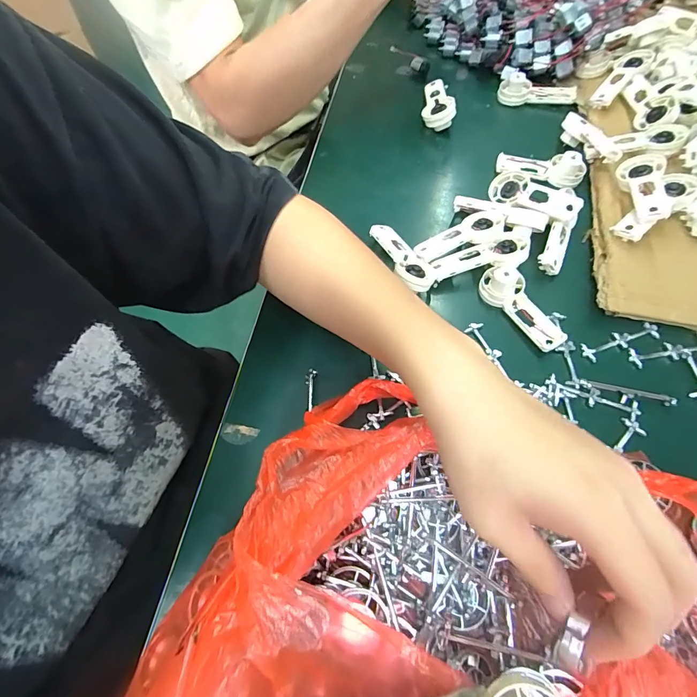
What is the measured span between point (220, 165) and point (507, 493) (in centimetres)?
27.1

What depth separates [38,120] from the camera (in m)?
0.18

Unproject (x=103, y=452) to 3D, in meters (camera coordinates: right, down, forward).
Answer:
(-0.182, 0.077, 0.289)

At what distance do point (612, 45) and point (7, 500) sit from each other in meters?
0.77

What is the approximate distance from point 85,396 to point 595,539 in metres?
0.30

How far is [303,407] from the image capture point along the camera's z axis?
336 millimetres

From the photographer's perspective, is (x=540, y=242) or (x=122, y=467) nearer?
(x=122, y=467)

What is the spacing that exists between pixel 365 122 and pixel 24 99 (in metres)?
0.42

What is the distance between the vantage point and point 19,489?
0.25 meters

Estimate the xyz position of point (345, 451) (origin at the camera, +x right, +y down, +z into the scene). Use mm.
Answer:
(-2, 69, 261)

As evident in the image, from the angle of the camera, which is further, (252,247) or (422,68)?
(422,68)

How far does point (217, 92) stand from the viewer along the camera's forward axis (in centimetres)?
47.8

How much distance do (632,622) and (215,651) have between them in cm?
19.1

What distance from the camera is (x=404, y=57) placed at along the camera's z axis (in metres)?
0.57

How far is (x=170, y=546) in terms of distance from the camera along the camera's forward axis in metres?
0.36

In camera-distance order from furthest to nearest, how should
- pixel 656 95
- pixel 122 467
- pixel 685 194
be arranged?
pixel 656 95
pixel 685 194
pixel 122 467

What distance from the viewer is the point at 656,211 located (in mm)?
350

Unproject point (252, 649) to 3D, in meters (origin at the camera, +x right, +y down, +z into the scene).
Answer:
(-0.047, 0.149, 0.192)

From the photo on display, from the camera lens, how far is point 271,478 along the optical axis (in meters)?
0.24

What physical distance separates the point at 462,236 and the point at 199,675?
0.38 metres

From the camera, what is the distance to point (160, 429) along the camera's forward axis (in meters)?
0.32

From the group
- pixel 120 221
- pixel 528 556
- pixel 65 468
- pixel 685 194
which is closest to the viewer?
pixel 528 556

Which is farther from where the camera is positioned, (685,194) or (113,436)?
(685,194)
